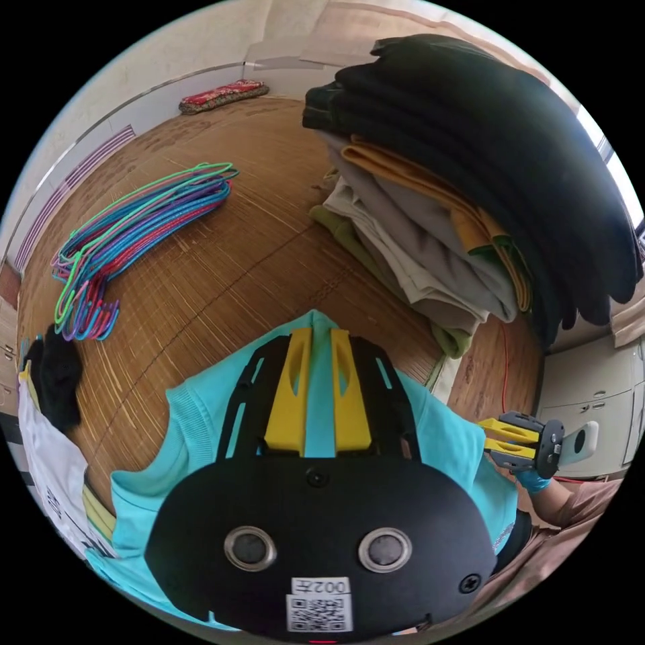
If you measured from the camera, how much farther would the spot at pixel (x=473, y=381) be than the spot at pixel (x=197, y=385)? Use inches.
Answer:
Around 33.0 inches
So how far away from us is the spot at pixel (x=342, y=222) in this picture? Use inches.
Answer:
Around 11.4 inches
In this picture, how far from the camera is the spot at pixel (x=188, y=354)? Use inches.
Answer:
Around 8.9 inches
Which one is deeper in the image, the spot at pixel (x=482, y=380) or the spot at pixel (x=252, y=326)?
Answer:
The spot at pixel (x=482, y=380)
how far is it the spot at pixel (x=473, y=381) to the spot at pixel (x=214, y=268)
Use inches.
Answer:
Around 58.5 inches
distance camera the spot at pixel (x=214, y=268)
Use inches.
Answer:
Around 10.8 inches
